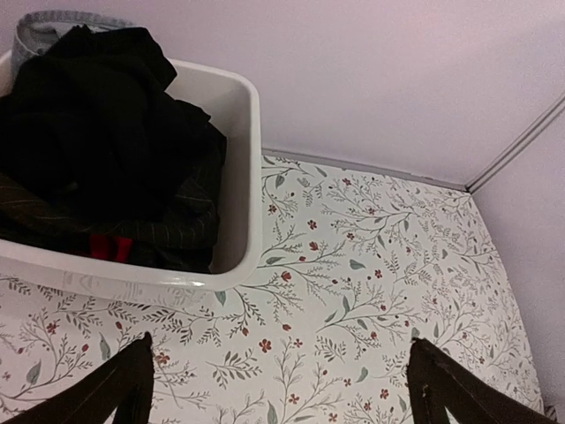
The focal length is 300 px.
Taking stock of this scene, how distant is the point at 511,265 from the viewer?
666 mm

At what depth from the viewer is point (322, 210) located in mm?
515

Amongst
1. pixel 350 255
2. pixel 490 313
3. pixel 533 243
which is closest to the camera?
pixel 350 255

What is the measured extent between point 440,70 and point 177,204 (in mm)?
495

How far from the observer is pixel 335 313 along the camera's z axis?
0.41 m

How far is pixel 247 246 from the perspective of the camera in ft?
0.76

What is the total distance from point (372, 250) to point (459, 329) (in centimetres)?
25.0

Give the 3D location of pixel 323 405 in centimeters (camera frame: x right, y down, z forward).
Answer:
(5.7, 25.5, 33.0)

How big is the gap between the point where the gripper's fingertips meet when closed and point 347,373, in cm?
33.7

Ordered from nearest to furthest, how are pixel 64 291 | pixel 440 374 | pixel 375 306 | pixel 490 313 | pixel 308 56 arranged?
pixel 440 374
pixel 64 291
pixel 308 56
pixel 375 306
pixel 490 313

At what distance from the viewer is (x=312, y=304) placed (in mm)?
409

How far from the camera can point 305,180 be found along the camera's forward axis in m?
0.54

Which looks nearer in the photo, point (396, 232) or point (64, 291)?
point (64, 291)

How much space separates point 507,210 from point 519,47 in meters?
0.49

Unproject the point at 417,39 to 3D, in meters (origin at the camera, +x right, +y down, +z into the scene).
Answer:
(0.219, -0.269, 0.394)

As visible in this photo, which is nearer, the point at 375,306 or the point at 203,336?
the point at 203,336

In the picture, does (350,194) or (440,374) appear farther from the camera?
(350,194)

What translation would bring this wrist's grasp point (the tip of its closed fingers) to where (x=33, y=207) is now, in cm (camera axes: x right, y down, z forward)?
(-17.2, -5.2, 6.9)

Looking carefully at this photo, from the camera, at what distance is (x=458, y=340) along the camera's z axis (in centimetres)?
46.8

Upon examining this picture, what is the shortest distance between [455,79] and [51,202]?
630mm

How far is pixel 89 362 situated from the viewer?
0.26 metres

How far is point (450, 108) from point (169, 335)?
64.1cm

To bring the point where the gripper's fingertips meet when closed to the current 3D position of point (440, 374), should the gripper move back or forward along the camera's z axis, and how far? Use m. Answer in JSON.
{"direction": "back", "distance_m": 0.024}

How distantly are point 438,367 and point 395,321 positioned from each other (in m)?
0.42

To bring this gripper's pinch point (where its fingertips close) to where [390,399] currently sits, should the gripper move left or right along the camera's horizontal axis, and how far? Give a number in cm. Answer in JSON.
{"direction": "right", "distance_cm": 16.3}

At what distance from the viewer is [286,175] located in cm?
53.0

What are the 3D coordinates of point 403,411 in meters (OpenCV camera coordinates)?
(0.187, 0.306, 0.356)
